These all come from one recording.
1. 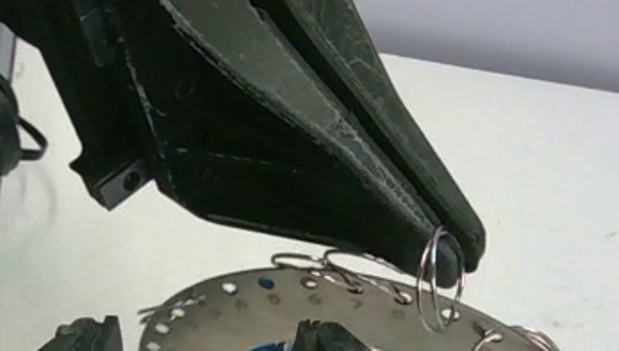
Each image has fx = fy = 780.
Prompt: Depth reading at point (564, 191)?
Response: 71.8 cm

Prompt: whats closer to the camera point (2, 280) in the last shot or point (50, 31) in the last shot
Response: point (50, 31) in the last shot

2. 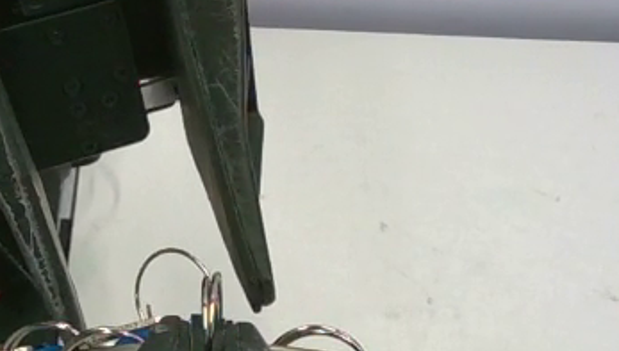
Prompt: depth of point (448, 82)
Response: 73.9 cm

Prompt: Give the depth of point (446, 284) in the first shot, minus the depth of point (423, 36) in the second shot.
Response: -59.4 cm

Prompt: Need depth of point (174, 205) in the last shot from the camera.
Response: 60.7 cm

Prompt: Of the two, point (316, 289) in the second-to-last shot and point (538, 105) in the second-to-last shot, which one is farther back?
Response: point (538, 105) in the second-to-last shot

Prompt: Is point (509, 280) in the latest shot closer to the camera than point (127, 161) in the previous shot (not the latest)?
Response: no

